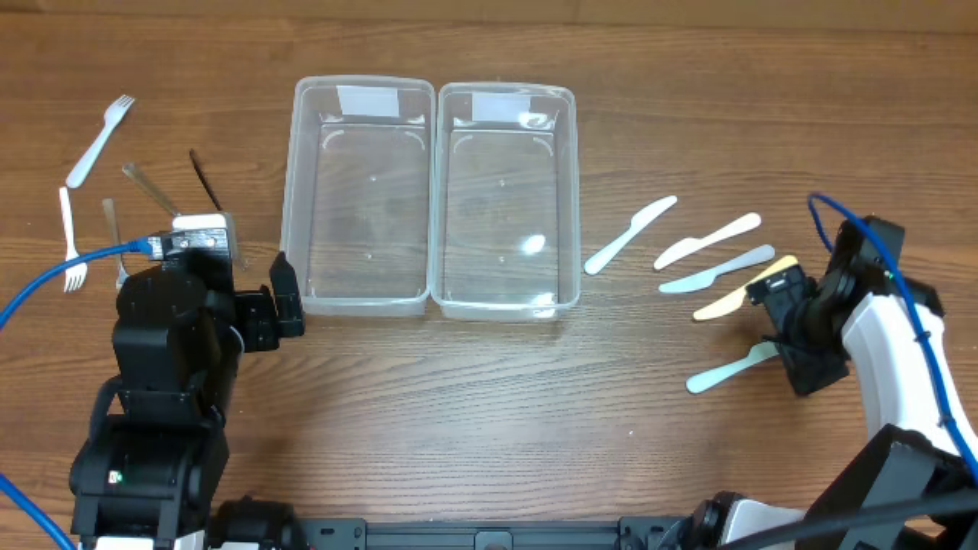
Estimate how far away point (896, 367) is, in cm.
51.9
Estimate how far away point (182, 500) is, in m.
0.439
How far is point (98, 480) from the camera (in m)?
0.439
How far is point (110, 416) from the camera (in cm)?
48.5
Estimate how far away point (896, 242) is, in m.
0.677
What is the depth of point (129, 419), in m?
0.483
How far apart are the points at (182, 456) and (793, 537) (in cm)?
46.3
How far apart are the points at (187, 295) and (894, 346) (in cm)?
52.2
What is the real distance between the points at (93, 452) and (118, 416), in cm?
4.2
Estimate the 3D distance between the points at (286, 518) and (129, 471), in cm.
28.6
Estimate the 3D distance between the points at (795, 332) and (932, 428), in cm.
29.7
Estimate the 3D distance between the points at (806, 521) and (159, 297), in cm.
48.1
